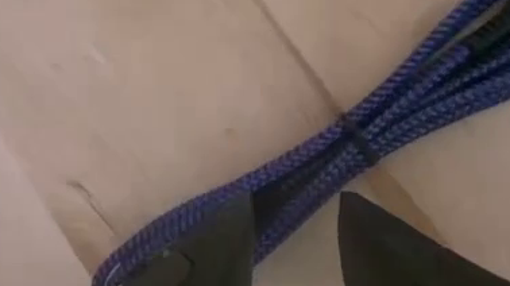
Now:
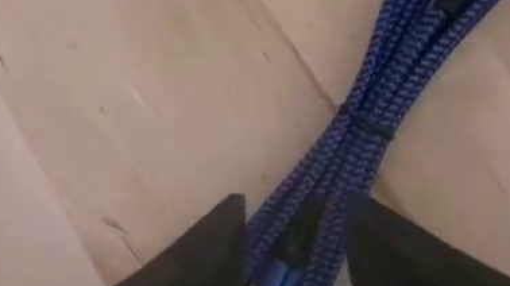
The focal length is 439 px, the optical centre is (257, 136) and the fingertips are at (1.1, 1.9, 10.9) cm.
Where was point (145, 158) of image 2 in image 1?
[106, 118]
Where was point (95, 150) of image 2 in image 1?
[53, 111]
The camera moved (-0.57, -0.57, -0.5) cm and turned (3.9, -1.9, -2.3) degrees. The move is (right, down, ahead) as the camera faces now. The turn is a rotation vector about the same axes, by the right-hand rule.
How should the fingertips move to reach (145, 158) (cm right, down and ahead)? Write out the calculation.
Same point in image 1: (106, 118)
Lens distortion: small
With the camera's turn undone = (106, 118) rotated by (-3.9, 1.9, 2.3) degrees = (122, 142)
Disparity in x = 122 − 145 = -23 px
Pixels from centre = 122 − 257 = -135 px
Depth = (focal length × move right − pixels from centre × move ahead) / disparity = (439 × (-0.57) − (-135) × (-0.5)) / (-23) = (-250.23 − 67.5) / (-23) = -317.73 / (-23) = 13.8 cm
Right of the camera = (x − centre x) × depth / focal length = (145 − 257) × 13.8 / 439 = -3.5 cm
Down from the camera = (y − centre y) × depth / focal length = (158 − 136) × 13.8 / 439 = 0.7 cm
From the fingertips = (right, down, depth) − fingertips = (-3.5, 0.7, 13.8) − (1.1, 1.9, 10.9) = (-4.6, -1.2, 2.9) cm
Between the fingers? no
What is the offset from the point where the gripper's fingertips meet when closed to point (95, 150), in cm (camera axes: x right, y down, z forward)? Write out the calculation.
Same point in image 1: (53, 111)
Lens distortion: small
With the camera's turn undone = (53, 111) rotated by (-3.9, 1.9, 2.3) degrees = (71, 133)
Disparity in x = 71 − 95 = -24 px
Pixels from centre = 71 − 257 = -186 px
Depth = (focal length × move right − pixels from centre × move ahead) / disparity = (439 × (-0.57) − (-186) × (-0.5)) / (-24) = (-250.23 − 93) / (-24) = -343.23 / (-24) = 14.3 cm
Right of the camera = (x − centre x) × depth / focal length = (95 − 257) × 14.3 / 439 = -5.3 cm
Down from the camera = (y − centre y) × depth / focal length = (150 − 136) × 14.3 / 439 = 0.5 cm
From the fingertips = (right, down, depth) − fingertips = (-5.3, 0.5, 14.3) − (1.1, 1.9, 10.9) = (-6.4, -1.4, 3.4) cm
Between the fingers? no
